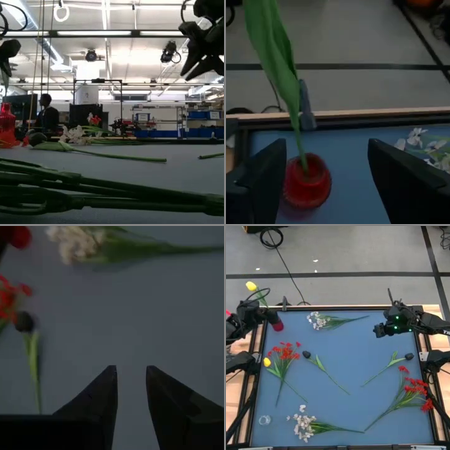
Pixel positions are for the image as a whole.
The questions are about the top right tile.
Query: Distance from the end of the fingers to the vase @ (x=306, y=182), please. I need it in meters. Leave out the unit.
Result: 0.105
